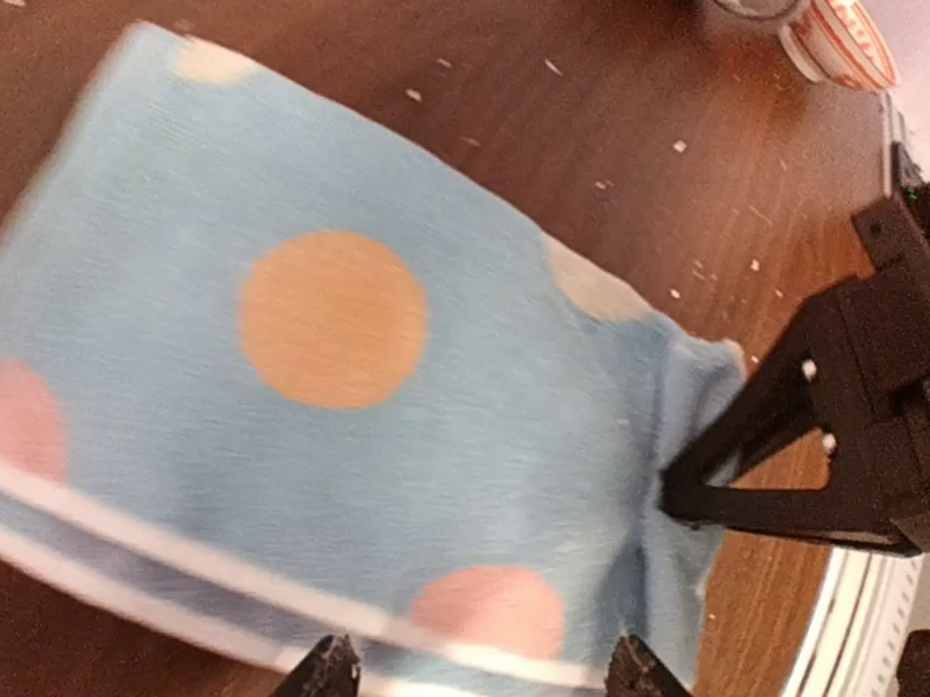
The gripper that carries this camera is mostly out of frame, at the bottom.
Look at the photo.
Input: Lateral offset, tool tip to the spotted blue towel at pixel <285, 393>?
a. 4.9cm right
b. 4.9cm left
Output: b
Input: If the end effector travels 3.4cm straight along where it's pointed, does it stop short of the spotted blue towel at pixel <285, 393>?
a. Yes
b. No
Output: a
